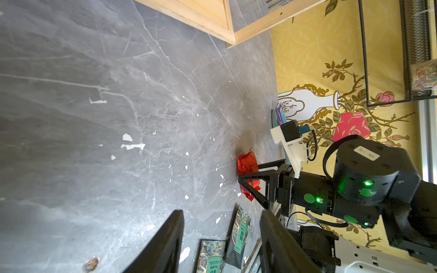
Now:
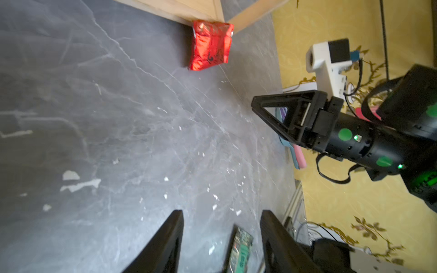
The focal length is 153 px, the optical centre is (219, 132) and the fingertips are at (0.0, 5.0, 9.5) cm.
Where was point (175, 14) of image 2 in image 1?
[199, 24]
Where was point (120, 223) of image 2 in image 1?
[156, 180]
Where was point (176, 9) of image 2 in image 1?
[199, 19]
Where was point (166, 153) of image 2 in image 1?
[187, 133]
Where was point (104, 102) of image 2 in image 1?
[148, 87]
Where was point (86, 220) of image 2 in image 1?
[135, 173]
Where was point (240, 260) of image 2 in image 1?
[240, 234]
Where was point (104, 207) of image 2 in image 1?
[146, 166]
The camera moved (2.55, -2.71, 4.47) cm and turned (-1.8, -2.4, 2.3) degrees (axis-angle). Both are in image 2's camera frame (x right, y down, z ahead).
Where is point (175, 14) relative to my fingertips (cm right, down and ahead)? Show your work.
Same point in image 1: (199, 24)
Lens distortion: small
With the camera's turn undone = (199, 24) rotated by (1.8, 2.4, -2.3) degrees = (201, 18)
Parallax in x = 201 - 175 = 26 px
Pixels from centre = 201 - 219 = -18 px
Depth = (focal length * move right - pixels from centre * move ahead) / parallax = (153 * 2.55 - (-18) * 4.47) / 26 = (390.15 - (-80.46)) / 26 = 470.61 / 26 = 18.1 cm
Right of the camera: about -5.3 cm
Down from the camera: about -13.1 cm
Offset = (right, down, depth) - fingertips = (-5.3, -13.1, 18.1) - (0.0, 5.0, 9.5) = (-5.3, -18.1, 8.6) cm
Is that point where the fingertips would close? no
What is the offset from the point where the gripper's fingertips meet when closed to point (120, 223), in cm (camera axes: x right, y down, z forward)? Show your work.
Same point in image 1: (156, 180)
Lens distortion: small
With the camera's turn undone = (156, 180) rotated by (1.8, 2.4, -2.3) degrees = (166, 176)
Parallax in y = 176 - 223 = -47 px
Pixels from centre = 176 - 132 = 44 px
Depth = (focal length * move down - pixels from centre * move ahead) / parallax = (153 * (-2.71) - 44 * 4.47) / (-47) = (-414.63 - 196.68) / (-47) = -611.31 / (-47) = 13.0 cm
Right of the camera: about -8.4 cm
Down from the camera: about 7.2 cm
Offset = (right, down, depth) - fingertips = (-8.4, 7.2, 13.0) - (0.0, 5.0, 9.5) = (-8.4, 2.2, 3.5) cm
Is that point where the fingertips would close? no
